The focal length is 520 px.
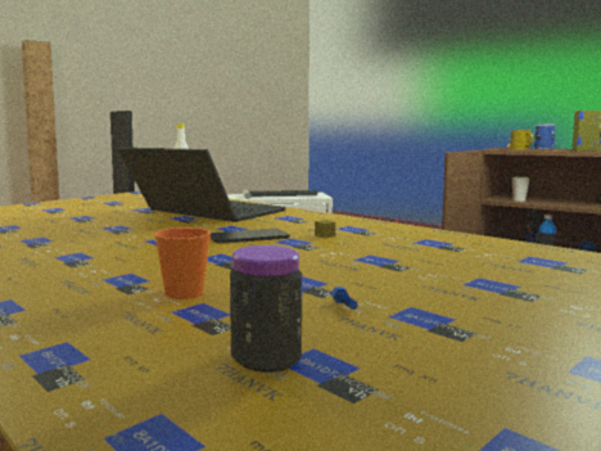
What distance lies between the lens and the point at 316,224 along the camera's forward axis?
1.073 m

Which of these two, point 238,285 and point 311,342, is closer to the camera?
point 238,285

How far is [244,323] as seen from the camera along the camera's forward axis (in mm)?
479

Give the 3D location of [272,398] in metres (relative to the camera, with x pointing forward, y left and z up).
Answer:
(0.444, 0.024, -0.145)

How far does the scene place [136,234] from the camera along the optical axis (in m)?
1.066

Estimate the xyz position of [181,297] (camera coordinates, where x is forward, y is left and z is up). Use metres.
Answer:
(0.675, 0.157, -0.096)

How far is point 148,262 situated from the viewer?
849 mm

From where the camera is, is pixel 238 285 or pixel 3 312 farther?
pixel 3 312

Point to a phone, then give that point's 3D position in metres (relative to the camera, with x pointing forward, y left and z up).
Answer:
(248,235), at (1.034, 0.105, -0.021)

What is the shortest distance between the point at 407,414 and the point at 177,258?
1.125ft

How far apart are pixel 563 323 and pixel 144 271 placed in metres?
0.557

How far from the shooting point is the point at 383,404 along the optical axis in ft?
1.469

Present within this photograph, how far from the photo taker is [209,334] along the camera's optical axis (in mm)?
567

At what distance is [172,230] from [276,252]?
0.874 ft

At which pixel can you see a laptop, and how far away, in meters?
[186, 184], 1.216 meters

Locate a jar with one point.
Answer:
(266, 307)

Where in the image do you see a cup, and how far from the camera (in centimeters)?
(182, 261), 65.9 centimeters

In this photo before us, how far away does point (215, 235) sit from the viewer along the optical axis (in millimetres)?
1029

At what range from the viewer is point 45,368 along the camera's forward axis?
0.471m

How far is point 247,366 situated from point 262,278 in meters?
0.086
